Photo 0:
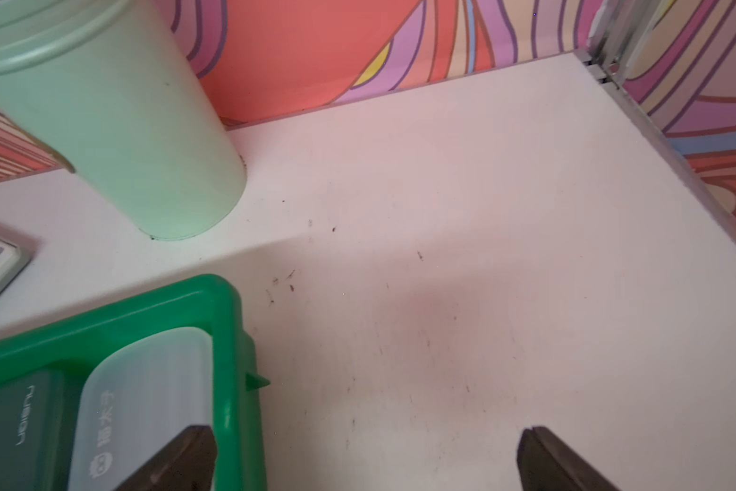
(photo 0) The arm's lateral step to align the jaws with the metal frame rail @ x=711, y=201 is 261 millimetres right.
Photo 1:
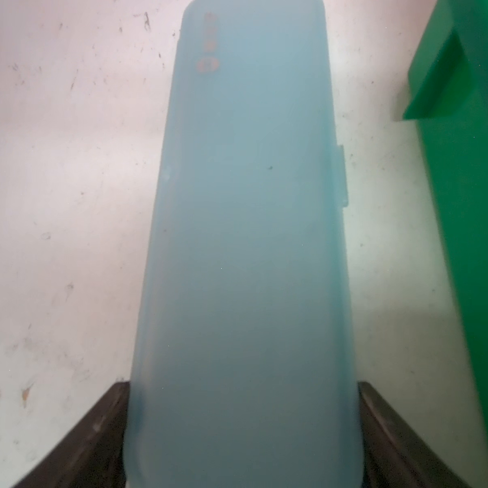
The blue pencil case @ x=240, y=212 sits 118 millimetres from the camera.
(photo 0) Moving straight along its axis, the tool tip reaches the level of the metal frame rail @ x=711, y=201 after 183 millimetres.
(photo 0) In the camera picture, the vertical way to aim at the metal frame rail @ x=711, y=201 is up.
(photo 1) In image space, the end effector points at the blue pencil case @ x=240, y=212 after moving up.
